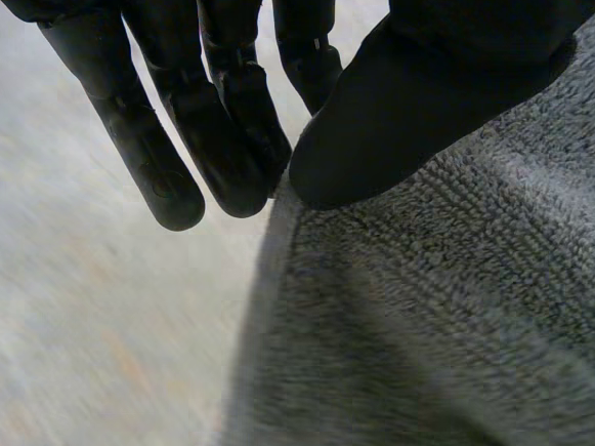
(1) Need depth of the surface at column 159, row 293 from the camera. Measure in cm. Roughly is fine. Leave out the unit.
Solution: 55
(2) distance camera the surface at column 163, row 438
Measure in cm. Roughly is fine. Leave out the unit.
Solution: 49
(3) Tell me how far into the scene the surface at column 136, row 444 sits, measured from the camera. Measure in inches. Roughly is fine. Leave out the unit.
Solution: 19
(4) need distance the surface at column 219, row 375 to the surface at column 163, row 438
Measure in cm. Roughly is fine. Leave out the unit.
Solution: 10
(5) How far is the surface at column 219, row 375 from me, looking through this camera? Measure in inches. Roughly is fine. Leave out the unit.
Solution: 20
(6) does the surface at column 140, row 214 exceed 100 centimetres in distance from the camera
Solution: No.
